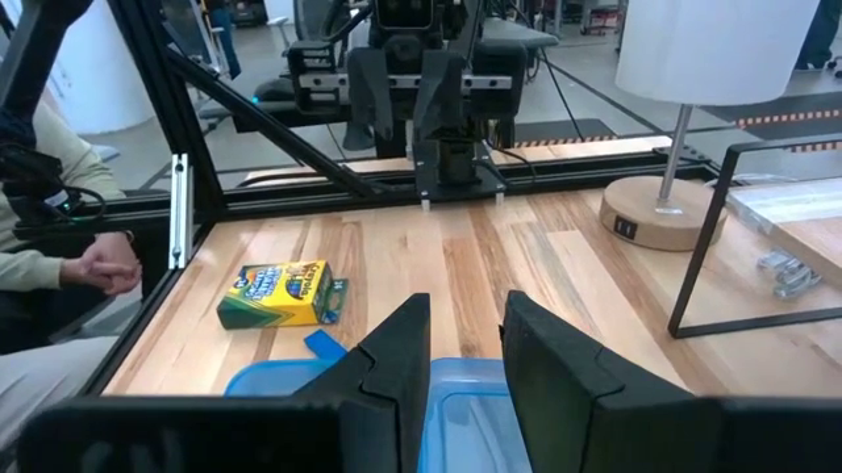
1. What is the longest dimension of the yellow-green crayon box? Roughly is fine. Answer in a sentence.
Judging from the image, the yellow-green crayon box is about 12cm long.
2. I want to know how far the small blue eraser is from the camera. Roughly is fine. Answer in a sentence.
The small blue eraser has a depth from the camera of 41cm.
3. Can you measure the small blue eraser at (320, 342) to the yellow-green crayon box at (282, 294)? Roughly is fine. Answer in a sentence.
Going straight from the small blue eraser at (320, 342) to the yellow-green crayon box at (282, 294) covers 6cm.
